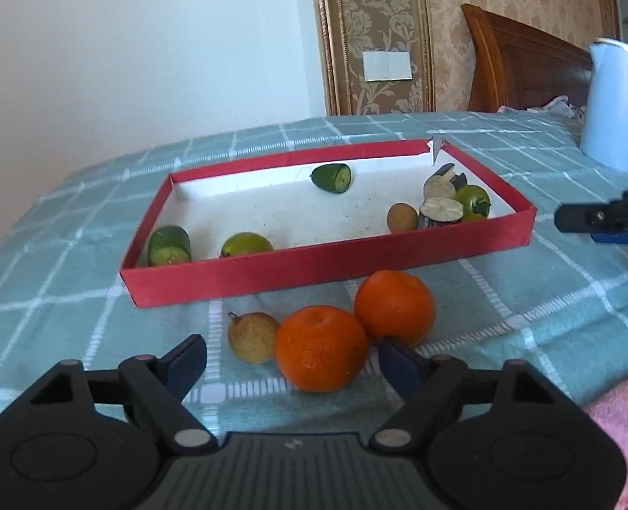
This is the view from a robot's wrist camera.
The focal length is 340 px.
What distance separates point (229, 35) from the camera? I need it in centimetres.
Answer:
71.7
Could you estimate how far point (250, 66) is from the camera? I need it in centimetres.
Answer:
78.1
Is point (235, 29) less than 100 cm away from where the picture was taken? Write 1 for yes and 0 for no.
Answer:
1
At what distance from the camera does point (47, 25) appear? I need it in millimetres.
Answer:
482
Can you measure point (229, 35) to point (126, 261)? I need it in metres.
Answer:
0.765
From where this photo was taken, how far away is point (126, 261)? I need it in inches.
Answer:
8.0
